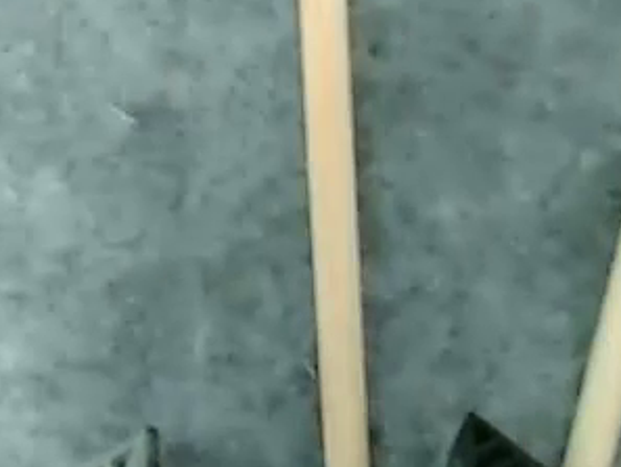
Distance of pixel (26, 1) from the lens?
Answer:
The depth is 11.6 centimeters.
how far is it pixel (26, 1) to pixel (166, 321)
Answer:
That's roughly 4.3 centimeters.
How far away from the viewer does pixel (442, 451) sit?
Answer:
Around 13.0 centimeters.
How far does pixel (84, 225) lie from the point of view of this shot?
Answer:
It's 11.9 centimeters away.
